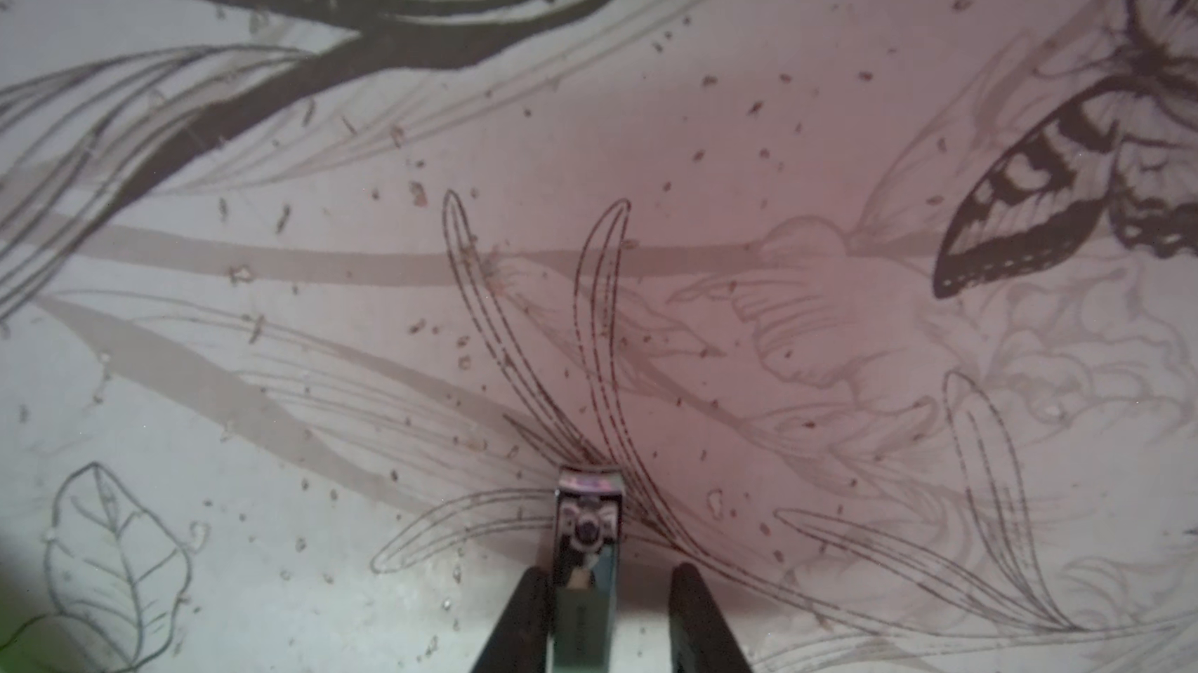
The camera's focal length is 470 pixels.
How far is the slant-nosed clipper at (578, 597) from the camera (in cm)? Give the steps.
Real span ≈ 1.2 cm
Edges: (554, 596), (616, 600)
Span in the image = √((616 - 554)² + (600 - 596)²) = 62 px
Depth = focal length × real span / span in the image = 470 × 1.2 / 62 = 9.1 cm
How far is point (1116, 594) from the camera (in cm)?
10.0
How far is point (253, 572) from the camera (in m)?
0.096
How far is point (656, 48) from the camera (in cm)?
8.2
